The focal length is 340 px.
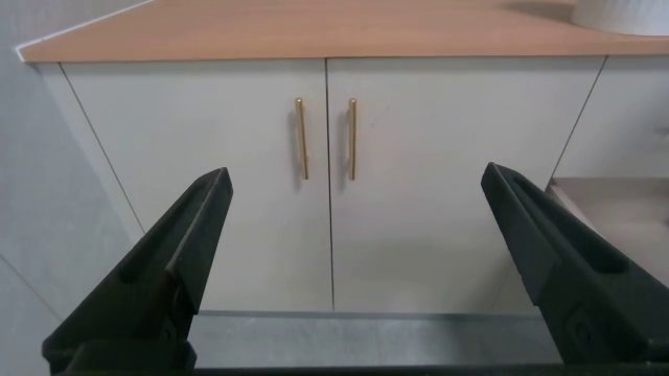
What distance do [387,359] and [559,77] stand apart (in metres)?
0.77

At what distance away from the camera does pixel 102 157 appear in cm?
61.0

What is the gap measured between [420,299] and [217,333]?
584 millimetres

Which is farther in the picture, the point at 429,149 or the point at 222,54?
the point at 429,149

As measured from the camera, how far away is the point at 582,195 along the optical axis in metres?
0.66

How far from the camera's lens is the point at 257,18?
64.4cm

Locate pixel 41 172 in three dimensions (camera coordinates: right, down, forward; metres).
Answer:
(-0.460, -0.036, 0.525)

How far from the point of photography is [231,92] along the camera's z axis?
1.731 feet

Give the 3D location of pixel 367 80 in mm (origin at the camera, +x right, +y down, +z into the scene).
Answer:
(53, -174, 512)

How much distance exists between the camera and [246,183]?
0.64 m

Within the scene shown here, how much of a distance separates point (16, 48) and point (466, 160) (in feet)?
2.38

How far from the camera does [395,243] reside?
0.73 m

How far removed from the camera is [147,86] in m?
0.52

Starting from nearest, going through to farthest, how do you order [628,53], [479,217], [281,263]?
1. [628,53]
2. [479,217]
3. [281,263]

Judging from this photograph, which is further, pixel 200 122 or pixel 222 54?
pixel 200 122

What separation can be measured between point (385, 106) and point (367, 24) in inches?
6.43

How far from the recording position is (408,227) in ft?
2.30

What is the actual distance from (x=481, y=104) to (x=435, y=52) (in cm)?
12.2

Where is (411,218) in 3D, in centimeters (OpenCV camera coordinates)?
(16.0, 4.8, 68.7)

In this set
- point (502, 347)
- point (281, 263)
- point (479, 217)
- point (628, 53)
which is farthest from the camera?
point (502, 347)

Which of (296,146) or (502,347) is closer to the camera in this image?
(296,146)

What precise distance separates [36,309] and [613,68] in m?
0.97

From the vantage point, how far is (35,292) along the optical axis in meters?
0.52
